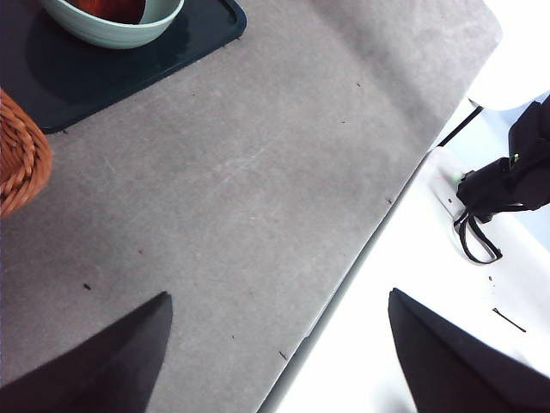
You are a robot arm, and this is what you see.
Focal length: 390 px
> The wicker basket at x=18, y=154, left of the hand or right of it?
left
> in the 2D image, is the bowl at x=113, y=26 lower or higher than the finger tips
higher
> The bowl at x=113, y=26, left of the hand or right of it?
left
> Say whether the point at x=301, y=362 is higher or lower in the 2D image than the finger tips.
lower
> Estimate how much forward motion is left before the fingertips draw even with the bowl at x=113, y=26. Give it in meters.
0.220 meters
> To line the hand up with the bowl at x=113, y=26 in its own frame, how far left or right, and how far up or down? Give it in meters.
left 0.128 meters; up 0.095 meters
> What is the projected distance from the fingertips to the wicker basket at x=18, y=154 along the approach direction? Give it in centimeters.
12.1 centimeters
